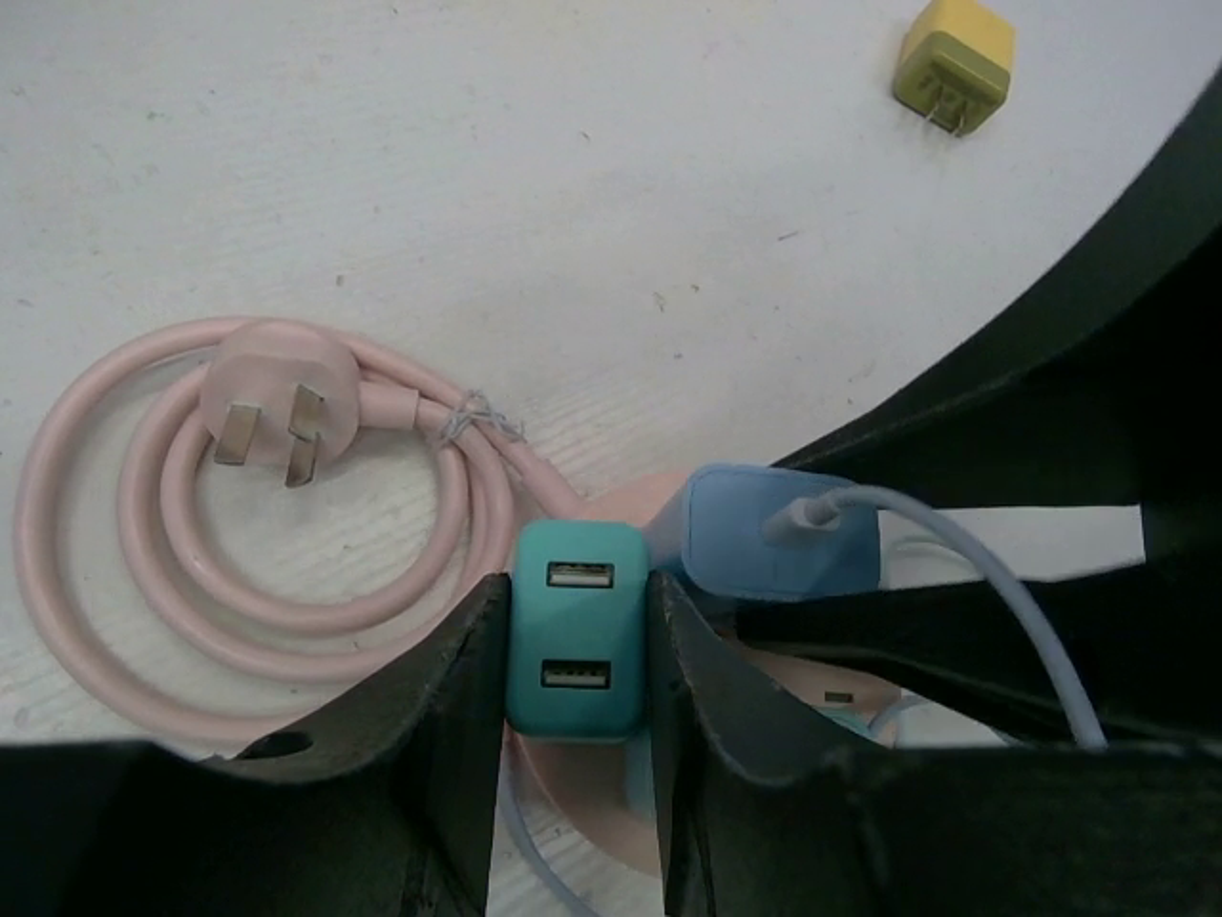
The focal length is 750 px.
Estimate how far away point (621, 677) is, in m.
0.134
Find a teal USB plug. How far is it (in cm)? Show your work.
Location: (575, 688)
Edges: (574, 740), (580, 523)
Size in the image = sqrt((580 - 574)^2 + (740 - 523)^2) = 217 px
True size ≈ 3.9 cm
Distance from the camera = focal length * true size / size in the image = 750 * 3.9 / 217 = 13.5 cm
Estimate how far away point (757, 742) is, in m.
0.072
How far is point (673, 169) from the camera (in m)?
0.270
